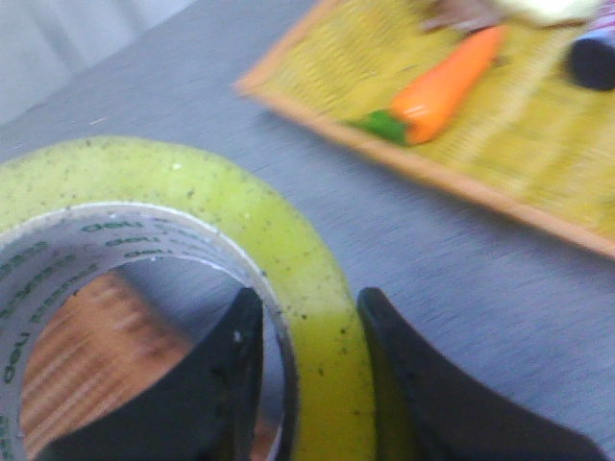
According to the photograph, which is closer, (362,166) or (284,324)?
(284,324)

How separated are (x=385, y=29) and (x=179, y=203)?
0.343 m

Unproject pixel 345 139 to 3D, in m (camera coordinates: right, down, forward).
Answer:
(0.026, -0.051, 0.334)

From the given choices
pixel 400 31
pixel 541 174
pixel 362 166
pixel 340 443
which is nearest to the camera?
pixel 340 443

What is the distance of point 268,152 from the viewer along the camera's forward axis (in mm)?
387

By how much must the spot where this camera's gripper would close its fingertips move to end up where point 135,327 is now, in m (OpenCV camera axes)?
(-0.099, 0.034, 0.159)

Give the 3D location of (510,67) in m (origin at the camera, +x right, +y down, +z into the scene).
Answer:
(0.163, -0.116, 0.385)

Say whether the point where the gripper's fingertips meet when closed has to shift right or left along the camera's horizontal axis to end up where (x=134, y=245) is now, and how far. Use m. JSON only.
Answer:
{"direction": "left", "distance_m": 0.046}

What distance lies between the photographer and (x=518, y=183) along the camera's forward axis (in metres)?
0.327

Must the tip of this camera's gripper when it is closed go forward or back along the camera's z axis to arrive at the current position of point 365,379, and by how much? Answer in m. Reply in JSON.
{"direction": "back", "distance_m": 0.023}

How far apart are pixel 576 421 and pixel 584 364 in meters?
0.032

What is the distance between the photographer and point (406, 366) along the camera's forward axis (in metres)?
0.077

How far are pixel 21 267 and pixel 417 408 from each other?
0.313ft

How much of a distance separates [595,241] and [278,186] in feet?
0.693

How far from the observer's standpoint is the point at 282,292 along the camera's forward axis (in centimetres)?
9.6

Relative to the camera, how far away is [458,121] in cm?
35.9

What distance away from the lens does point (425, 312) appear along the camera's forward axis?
11.61 inches

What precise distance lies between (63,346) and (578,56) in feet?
1.351

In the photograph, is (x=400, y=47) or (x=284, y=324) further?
(x=400, y=47)

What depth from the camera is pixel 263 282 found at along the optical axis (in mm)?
97

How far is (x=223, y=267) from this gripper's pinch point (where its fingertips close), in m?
0.031

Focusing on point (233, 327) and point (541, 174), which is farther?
point (541, 174)

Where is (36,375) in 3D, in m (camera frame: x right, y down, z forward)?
(-0.169, 0.101, 0.296)

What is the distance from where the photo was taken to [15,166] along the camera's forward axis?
104 mm

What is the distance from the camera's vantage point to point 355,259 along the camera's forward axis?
1.057 feet

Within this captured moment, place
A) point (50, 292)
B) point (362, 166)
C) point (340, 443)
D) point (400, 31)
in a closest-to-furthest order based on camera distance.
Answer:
1. point (340, 443)
2. point (50, 292)
3. point (362, 166)
4. point (400, 31)
